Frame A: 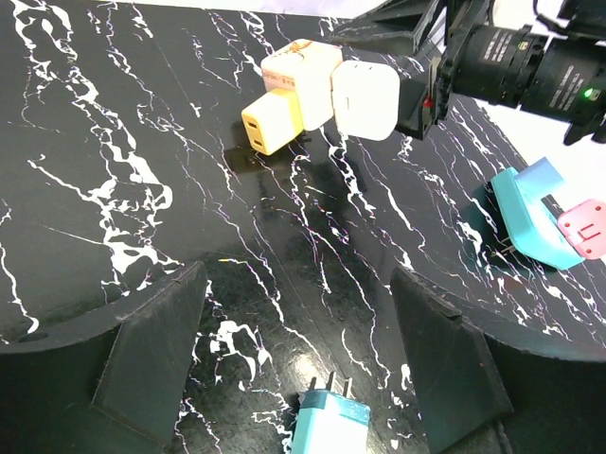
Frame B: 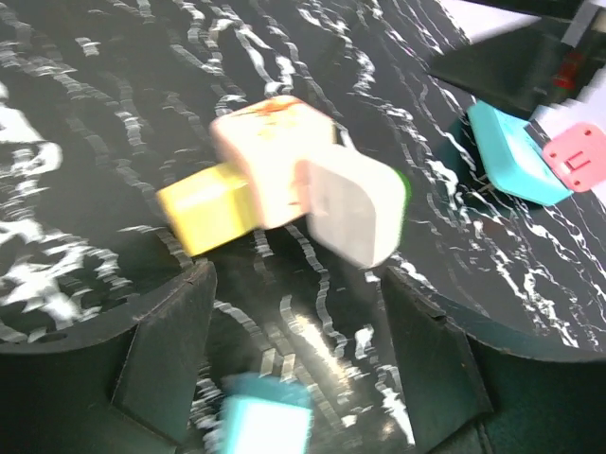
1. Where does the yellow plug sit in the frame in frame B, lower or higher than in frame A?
lower
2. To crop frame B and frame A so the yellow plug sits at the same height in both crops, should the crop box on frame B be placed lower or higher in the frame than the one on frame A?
lower
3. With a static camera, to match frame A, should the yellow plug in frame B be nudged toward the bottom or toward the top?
toward the top
